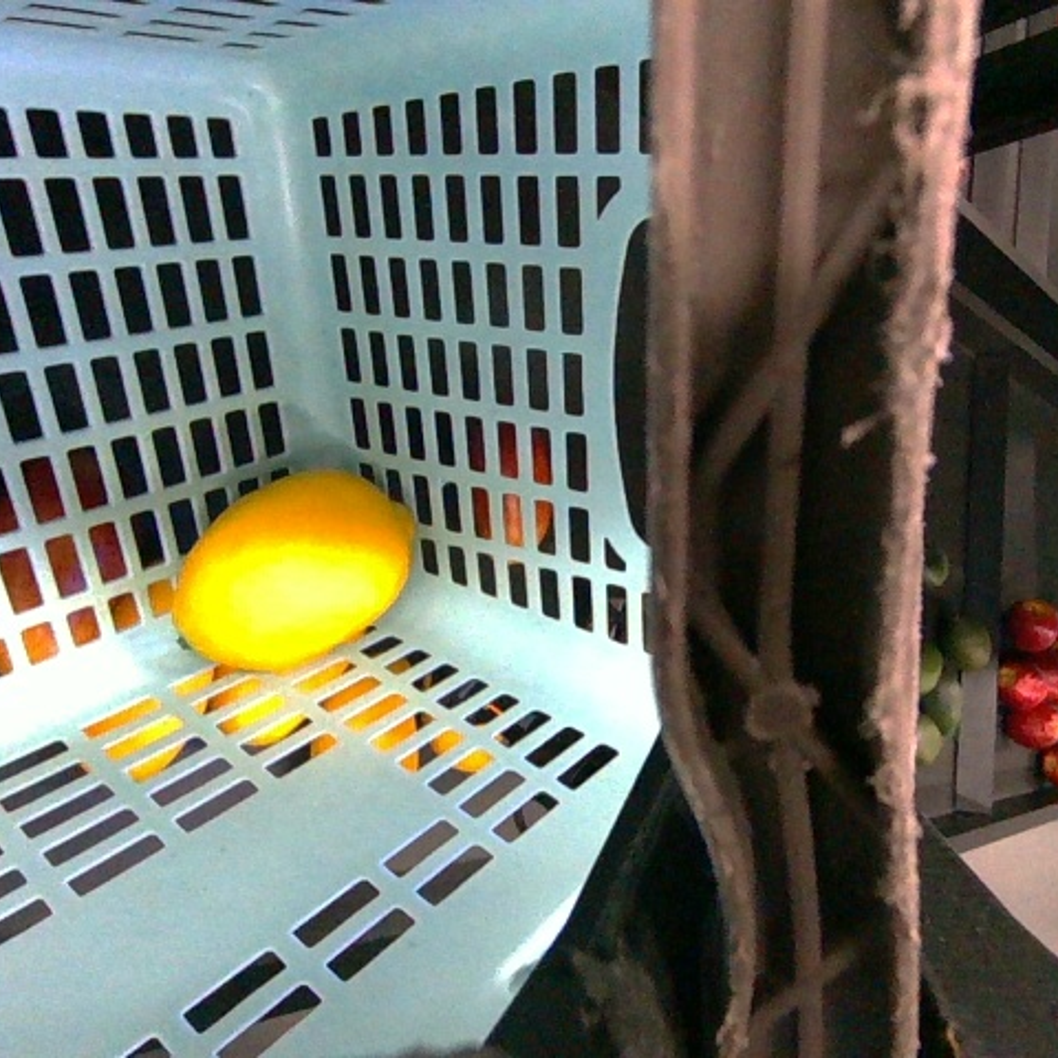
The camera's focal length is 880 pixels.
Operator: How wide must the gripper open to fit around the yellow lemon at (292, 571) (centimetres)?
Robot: 8.1
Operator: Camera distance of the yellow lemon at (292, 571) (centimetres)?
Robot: 29.1
